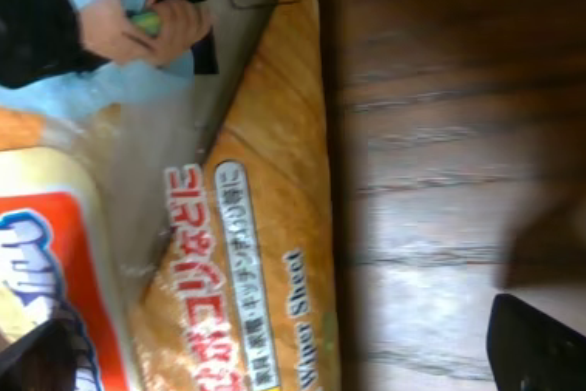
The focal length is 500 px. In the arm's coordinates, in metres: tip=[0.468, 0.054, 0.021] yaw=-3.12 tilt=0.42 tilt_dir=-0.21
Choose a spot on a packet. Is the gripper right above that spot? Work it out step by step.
Packet: pixel (57, 36)
Going straight down, the gripper lands at: (263, 352)
Error right in the image ≈ -0.031 m
Error up in the image ≈ 0.058 m
Image right, in the arm's axes = (cos(yaw), sin(yaw)) = (cos(-3.12), sin(-3.12)) = (-1.000, -0.022)
Image up, in the arm's axes = (-sin(yaw), cos(yaw)) = (0.022, -1.000)
Move = error right · image right + error up · image up = -0.031 · (-1.000, -0.022) + 0.058 · (0.022, -1.000) = (0.032, -0.057) m
Goal = tip + move = (0.468, 0.054) + (0.032, -0.057) = (0.500, -0.003) m
Distance to move = √(0.032² + (-0.057)²) = 0.065 m
Lined up (within 0.02 m)? 0.065 ≥ 0.02, so no
